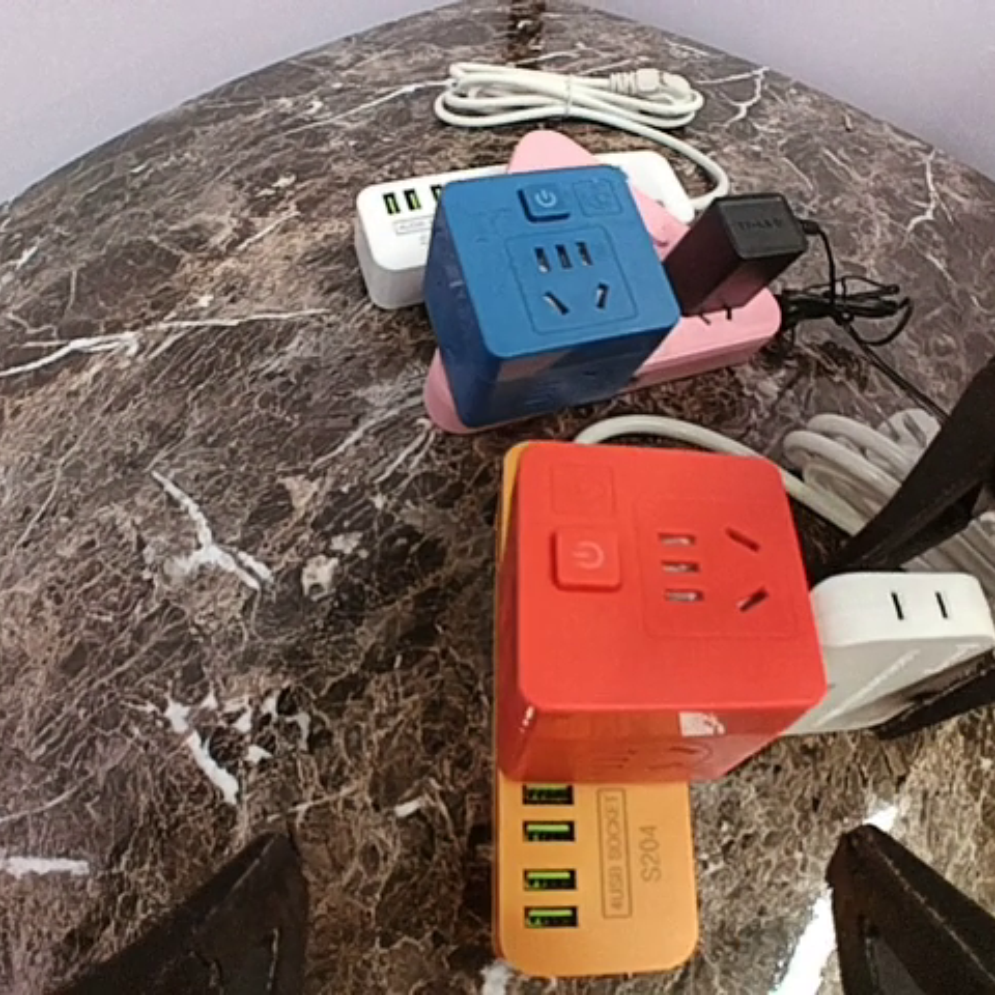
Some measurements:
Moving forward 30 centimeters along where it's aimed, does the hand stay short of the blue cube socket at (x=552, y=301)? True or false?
false

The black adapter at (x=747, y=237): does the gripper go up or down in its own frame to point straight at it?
up

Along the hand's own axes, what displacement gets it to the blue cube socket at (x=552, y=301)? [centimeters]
left by 0.5 centimeters, up by 6.0 centimeters and forward by 13.2 centimeters

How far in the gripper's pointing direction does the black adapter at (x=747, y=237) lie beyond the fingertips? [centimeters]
around 18.4 centimeters

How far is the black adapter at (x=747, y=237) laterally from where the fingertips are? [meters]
right by 0.061 meters

